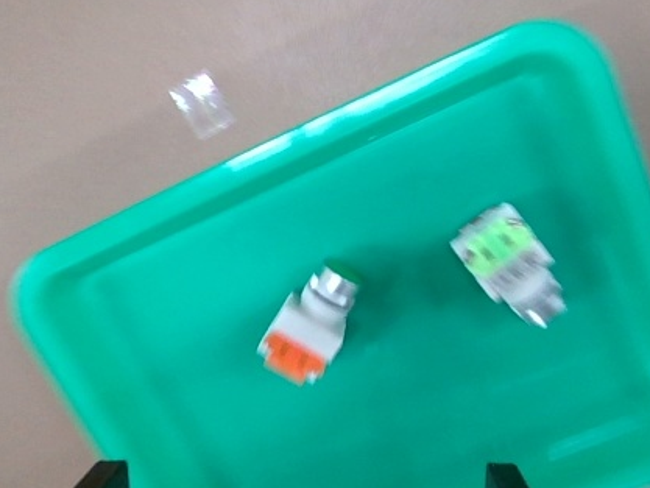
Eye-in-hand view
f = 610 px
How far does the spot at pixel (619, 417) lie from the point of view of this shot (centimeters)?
I'd estimate 34.8 cm.

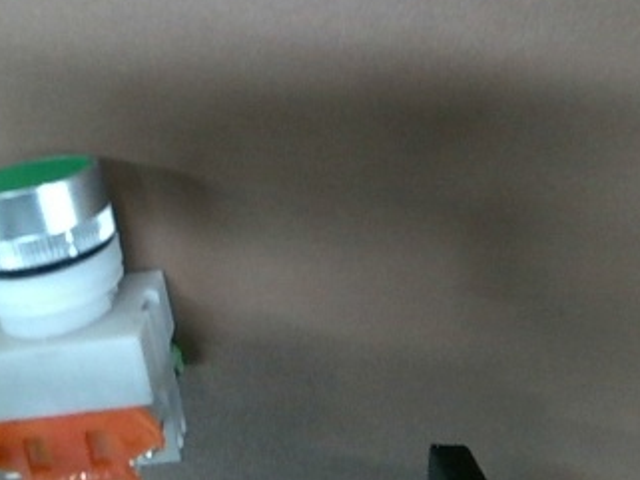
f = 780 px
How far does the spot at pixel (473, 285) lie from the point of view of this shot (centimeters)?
I'd estimate 16.4 cm.

